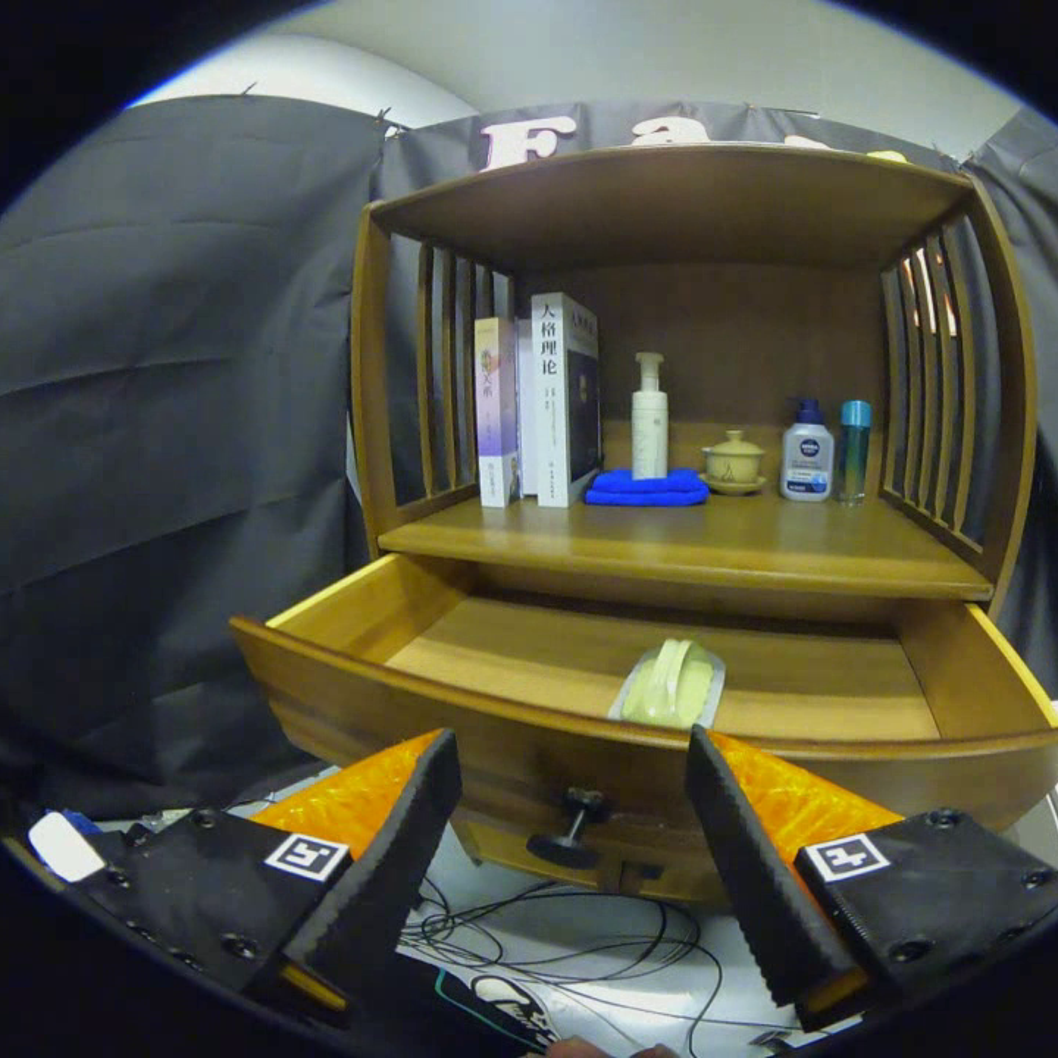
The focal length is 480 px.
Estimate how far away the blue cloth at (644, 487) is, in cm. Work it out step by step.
Real size ≈ 12.9 cm
Edge pixels: (588, 489), (705, 486)
Size in pixels = sqrt((705 - 588)^2 + (489 - 486)^2) = 117 px
Depth = focal length * real size / size in pixels = 480 * 12.9 / 117 = 52.9 cm
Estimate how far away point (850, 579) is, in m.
0.30
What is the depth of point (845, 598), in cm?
44.1
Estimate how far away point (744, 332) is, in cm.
57.1
